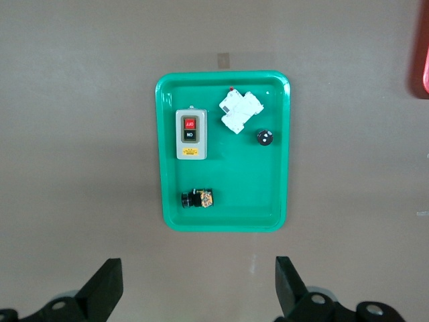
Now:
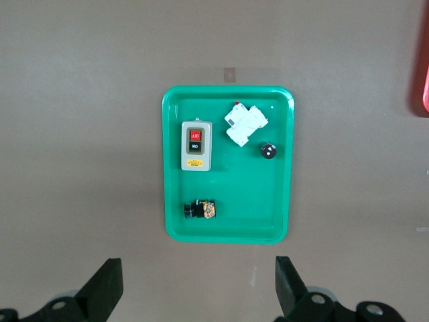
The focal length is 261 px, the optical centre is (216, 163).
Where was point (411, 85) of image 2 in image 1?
[411, 66]
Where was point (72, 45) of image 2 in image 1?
[62, 35]
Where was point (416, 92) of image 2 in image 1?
[416, 74]
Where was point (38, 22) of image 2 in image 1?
[25, 11]
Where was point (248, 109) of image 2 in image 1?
[243, 95]
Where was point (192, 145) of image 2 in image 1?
[186, 134]
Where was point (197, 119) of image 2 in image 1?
[191, 106]
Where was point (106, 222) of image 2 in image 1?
[104, 213]
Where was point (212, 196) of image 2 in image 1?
[209, 184]
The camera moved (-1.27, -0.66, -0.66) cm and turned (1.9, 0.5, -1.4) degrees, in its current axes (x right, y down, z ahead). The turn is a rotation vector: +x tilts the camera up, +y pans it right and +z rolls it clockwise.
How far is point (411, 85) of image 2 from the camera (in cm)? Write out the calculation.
In image 1: (411, 66)
Lens distortion: small
Without the rotation = (411, 66) rotated by (-1.9, -0.5, 1.4) degrees = (407, 81)
Parallax in x = 407 - 411 = -4 px, too small to triangulate
Estimated depth ≈ 51.2 cm
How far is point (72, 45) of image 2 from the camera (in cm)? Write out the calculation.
In image 1: (62, 35)
Lens distortion: small
Without the rotation = (62, 35) rotated by (-1.9, -0.5, 1.4) degrees = (64, 41)
Parallax in x = 64 - 72 = -8 px, too small to triangulate
Estimated depth ≈ 53.6 cm
